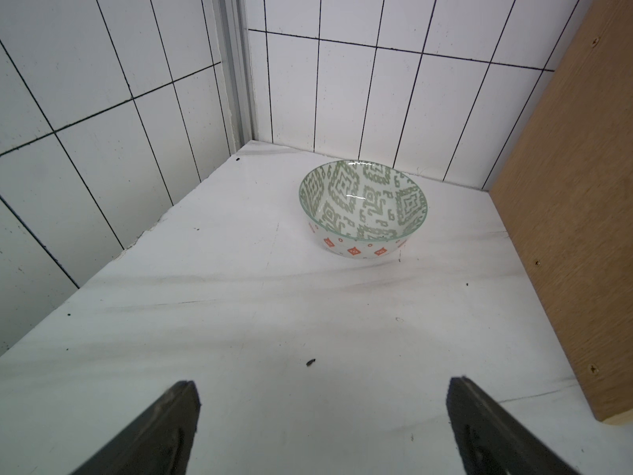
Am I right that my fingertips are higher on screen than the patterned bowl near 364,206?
No
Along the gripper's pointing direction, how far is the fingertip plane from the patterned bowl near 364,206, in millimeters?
Roughly 211 mm
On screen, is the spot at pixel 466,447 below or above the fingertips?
Below
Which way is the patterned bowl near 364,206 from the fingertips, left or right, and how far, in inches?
Right by 2.1 in
